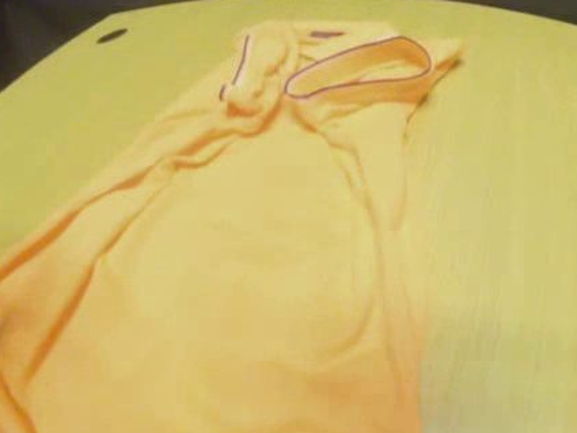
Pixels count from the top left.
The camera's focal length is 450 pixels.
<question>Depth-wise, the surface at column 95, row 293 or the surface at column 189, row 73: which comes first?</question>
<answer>I'd say the surface at column 95, row 293.</answer>
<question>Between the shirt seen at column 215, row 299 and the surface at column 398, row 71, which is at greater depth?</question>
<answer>That's the surface at column 398, row 71.</answer>
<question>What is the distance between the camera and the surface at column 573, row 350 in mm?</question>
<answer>165 millimetres or so.</answer>
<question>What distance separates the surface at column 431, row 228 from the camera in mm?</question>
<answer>Approximately 237 millimetres.</answer>
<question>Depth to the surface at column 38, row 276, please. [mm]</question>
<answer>Somewhere near 246 millimetres.</answer>
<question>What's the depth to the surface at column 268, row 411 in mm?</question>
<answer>It's about 174 millimetres away.</answer>
